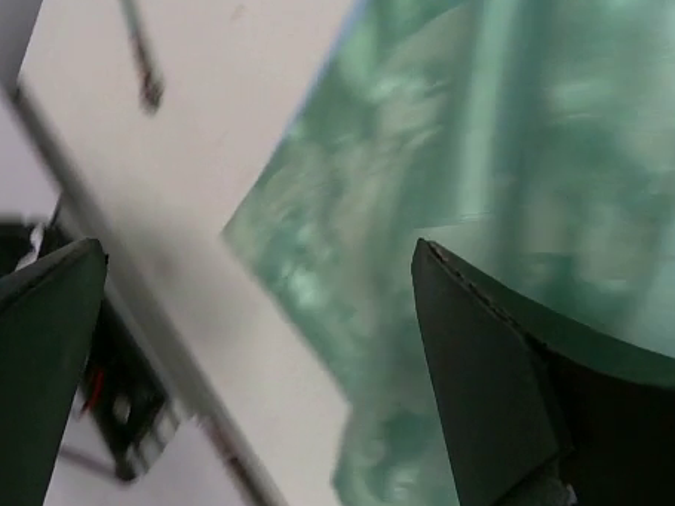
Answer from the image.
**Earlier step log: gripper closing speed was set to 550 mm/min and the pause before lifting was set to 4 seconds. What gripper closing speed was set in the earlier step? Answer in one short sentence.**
The gripper closing speed was set to 550 mm/min.

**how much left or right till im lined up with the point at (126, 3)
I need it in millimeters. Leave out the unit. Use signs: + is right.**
-120

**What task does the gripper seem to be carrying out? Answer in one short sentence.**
It seems to be reaching down to grasp or move the sheet of material lying on the pale surface.

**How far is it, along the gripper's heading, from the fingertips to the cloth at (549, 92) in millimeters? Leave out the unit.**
104

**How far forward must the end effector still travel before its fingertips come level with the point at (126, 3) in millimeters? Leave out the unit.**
323

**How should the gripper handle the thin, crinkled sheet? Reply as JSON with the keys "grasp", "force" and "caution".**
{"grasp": "pinch an edge or a raised fold", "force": "gentle", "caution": "lift slowly to avoid tearing or snagging it"}

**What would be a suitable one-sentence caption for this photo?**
A dark two-fingered gripper hovers over a crinkled green sheet of material on a pale surface.

